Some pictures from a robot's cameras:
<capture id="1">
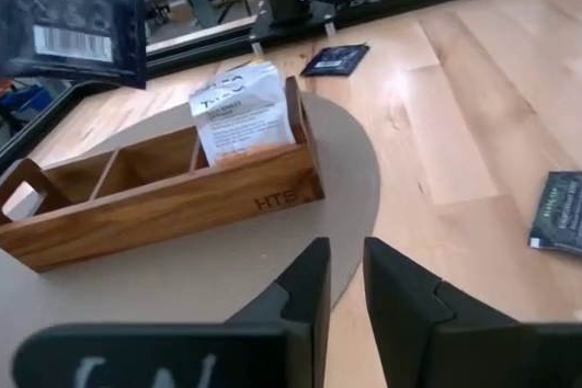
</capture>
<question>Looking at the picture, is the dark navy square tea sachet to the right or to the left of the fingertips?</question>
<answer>left</answer>
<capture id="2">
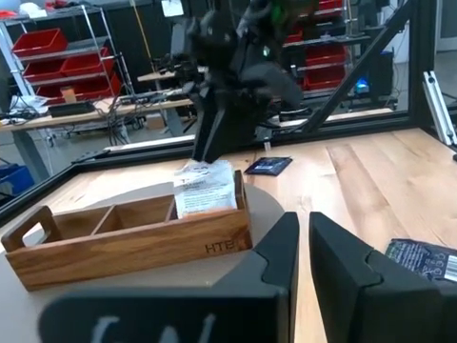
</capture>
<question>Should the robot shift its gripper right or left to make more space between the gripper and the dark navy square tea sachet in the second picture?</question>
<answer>left</answer>
